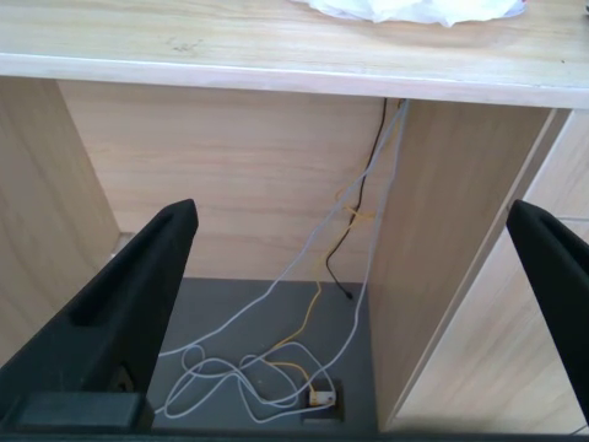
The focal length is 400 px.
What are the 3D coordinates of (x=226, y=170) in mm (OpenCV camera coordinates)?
(-168, -129, 1066)

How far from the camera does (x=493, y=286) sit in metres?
0.520

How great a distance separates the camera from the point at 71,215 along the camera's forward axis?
3.292 ft

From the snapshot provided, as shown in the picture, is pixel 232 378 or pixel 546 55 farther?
pixel 232 378

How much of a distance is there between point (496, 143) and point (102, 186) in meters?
0.999

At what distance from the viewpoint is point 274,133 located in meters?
0.974

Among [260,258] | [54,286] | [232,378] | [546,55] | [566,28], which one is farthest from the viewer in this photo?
[260,258]

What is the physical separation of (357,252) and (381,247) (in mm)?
135

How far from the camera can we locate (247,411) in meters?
1.124

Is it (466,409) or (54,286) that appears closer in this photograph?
(466,409)

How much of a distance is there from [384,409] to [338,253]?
45.9 centimetres

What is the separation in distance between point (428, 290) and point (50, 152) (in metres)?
0.830

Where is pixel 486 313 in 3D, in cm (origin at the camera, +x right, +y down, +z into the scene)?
(27.6, 13.3, 56.8)

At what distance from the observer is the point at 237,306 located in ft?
4.361

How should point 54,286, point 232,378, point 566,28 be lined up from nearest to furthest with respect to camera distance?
point 566,28 < point 54,286 < point 232,378

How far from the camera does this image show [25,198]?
2.789 feet

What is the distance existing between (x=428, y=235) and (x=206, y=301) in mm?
860

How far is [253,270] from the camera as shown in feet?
4.465

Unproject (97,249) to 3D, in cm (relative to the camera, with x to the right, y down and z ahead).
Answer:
(-50.9, 7.6, 111.8)

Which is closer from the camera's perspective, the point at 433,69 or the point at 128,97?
the point at 433,69

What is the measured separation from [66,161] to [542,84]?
97.7cm

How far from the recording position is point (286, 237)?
1.232m

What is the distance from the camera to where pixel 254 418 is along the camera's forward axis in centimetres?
111.3
